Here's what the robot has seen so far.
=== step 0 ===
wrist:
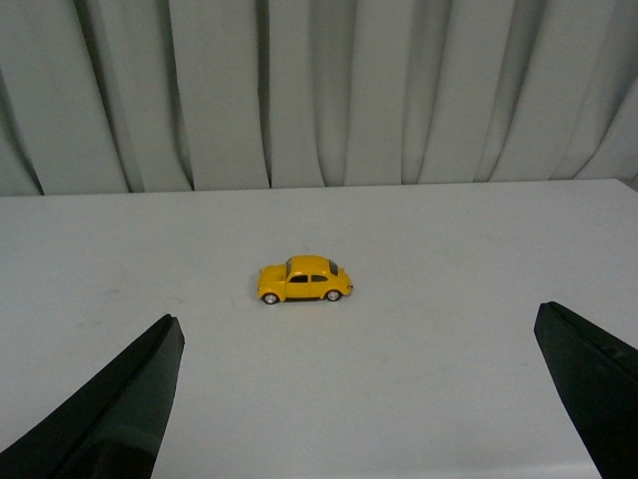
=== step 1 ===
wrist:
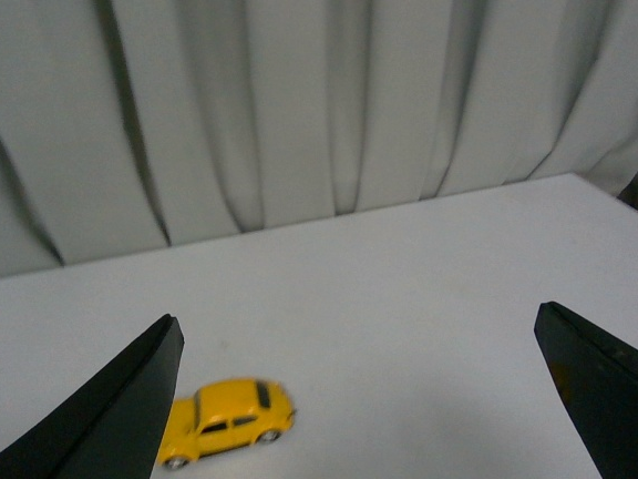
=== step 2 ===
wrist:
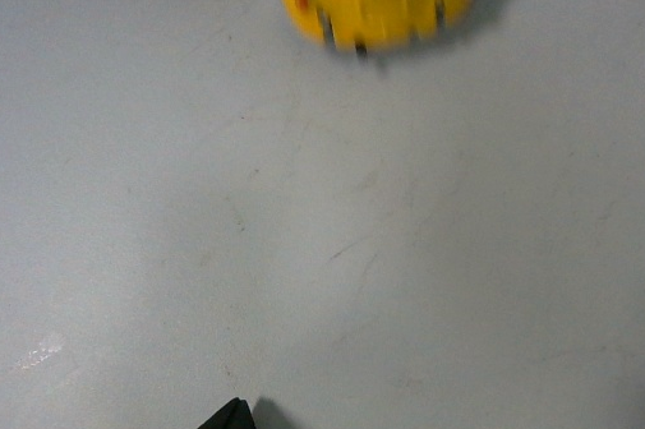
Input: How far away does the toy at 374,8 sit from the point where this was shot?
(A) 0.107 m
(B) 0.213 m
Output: A
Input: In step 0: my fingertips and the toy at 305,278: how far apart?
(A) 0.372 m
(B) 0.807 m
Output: A
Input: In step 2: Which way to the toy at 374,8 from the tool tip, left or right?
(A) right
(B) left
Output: B
